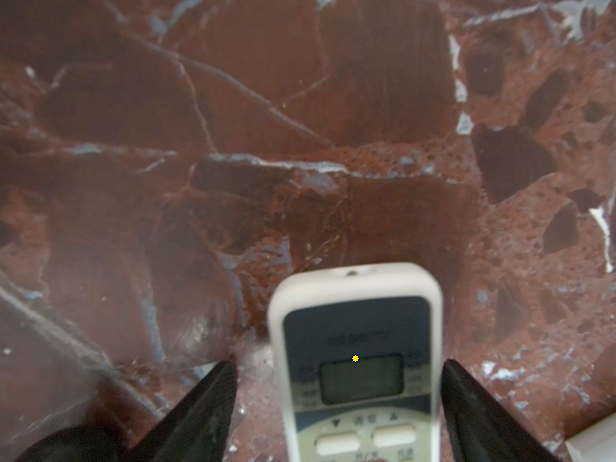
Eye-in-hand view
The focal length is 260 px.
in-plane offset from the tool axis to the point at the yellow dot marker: 0.6 centimetres right, 1.7 centimetres up.
